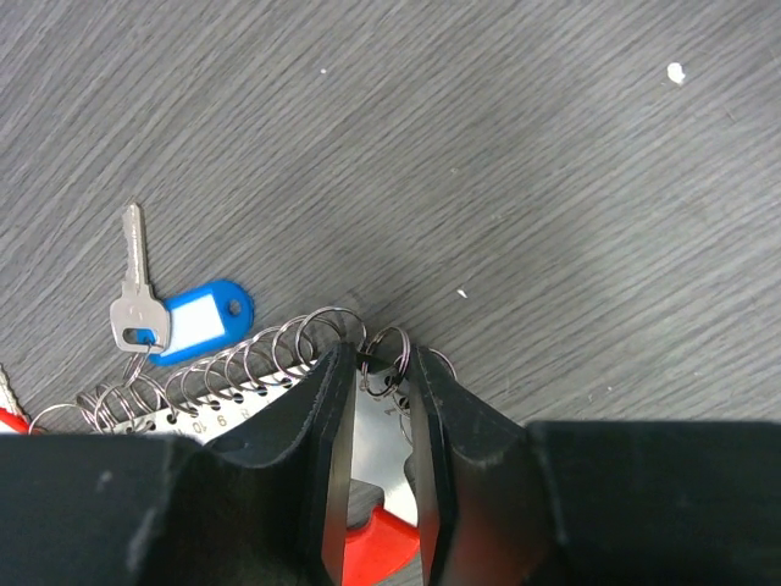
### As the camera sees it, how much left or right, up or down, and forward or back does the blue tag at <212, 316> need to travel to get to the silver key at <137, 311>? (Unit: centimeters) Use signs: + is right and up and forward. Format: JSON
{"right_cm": -3.1, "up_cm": 0.1, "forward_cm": 1.0}

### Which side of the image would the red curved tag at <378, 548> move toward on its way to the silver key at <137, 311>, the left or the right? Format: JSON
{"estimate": "left"}

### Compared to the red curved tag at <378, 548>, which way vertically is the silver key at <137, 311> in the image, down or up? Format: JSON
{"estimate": "up"}

